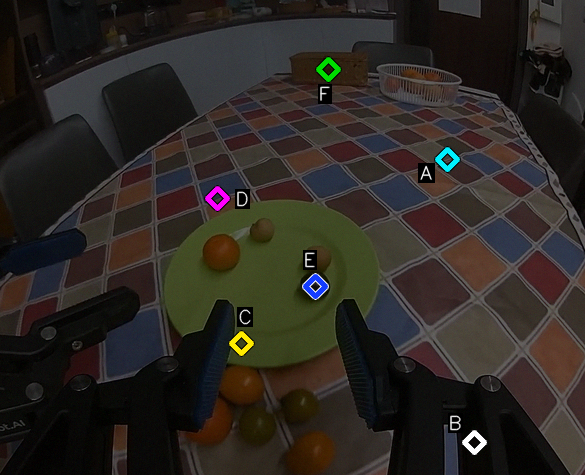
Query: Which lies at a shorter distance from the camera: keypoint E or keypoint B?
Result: keypoint B
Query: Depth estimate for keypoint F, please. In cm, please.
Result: 87.2
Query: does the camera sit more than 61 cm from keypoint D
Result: No
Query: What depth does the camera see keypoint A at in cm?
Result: 48.7
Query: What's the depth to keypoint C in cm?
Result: 24.8
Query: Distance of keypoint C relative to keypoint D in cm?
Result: 25.4
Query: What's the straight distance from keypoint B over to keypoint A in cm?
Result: 52.9
